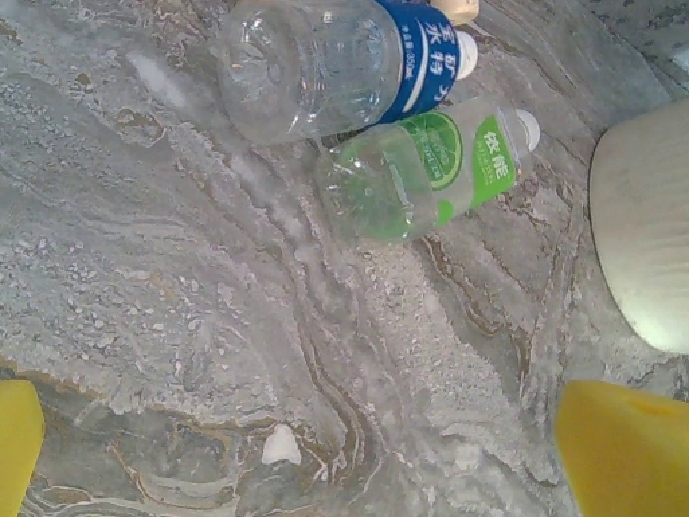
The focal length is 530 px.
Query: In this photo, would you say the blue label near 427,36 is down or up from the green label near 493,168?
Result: up
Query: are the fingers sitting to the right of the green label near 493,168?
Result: No.
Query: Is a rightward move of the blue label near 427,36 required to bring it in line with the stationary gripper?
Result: No.
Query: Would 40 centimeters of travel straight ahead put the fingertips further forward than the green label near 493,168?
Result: Yes.
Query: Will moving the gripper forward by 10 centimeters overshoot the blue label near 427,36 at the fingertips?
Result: No.
